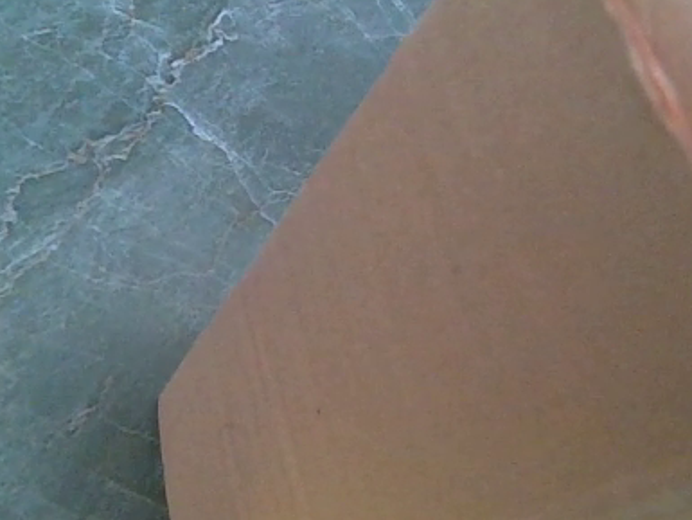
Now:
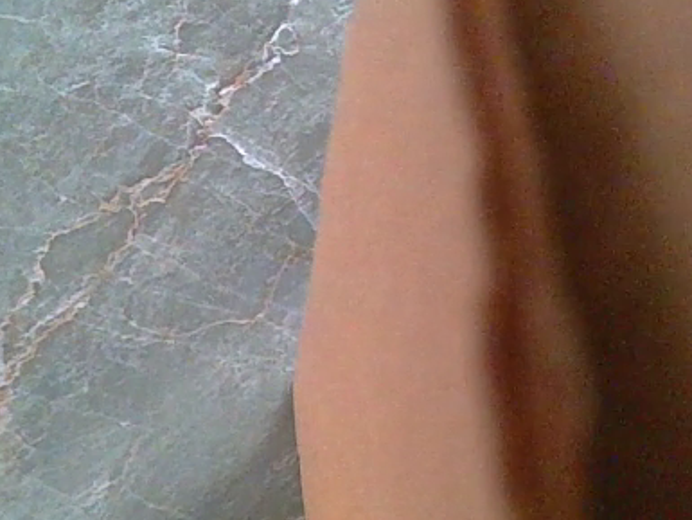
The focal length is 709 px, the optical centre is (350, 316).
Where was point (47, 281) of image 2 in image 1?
[20, 222]
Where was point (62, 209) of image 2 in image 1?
[30, 153]
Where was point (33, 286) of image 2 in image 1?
[6, 225]
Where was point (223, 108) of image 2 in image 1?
[175, 80]
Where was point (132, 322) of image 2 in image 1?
[101, 268]
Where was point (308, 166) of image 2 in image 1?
[246, 144]
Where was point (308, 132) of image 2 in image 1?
[246, 113]
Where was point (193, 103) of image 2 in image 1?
[148, 70]
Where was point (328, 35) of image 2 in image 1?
[261, 28]
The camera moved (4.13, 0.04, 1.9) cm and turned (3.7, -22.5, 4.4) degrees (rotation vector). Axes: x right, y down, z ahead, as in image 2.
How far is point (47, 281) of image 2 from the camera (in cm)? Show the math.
In image 1: (20, 222)
Lens distortion: small
With the camera's turn undone = (20, 222) rotated by (-3.7, 22.5, -4.4) degrees = (316, 288)
Parallax in x = 316 − 47 = 269 px
Pixels from centre = 316 − 350 = -34 px
Depth = (focal length × move right − pixels from centre × move ahead) / parallax = (709 × 4.13 − (-34) × 1.9) / 269 = (2928.17 − (-64.6)) / 269 = 2992.77 / 269 = 11.1 cm
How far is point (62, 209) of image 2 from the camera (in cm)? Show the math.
In image 1: (30, 153)
Lens distortion: small
With the camera's turn undone = (30, 153) rotated by (-3.7, 22.5, -4.4) degrees = (321, 226)
Parallax in x = 321 − 62 = 259 px
Pixels from centre = 321 − 350 = -29 px
Depth = (focal length × move right − pixels from centre × move ahead) / parallax = (709 × 4.13 − (-29) × 1.9) / 259 = (2928.17 − (-55.1)) / 259 = 2983.27 / 259 = 11.5 cm
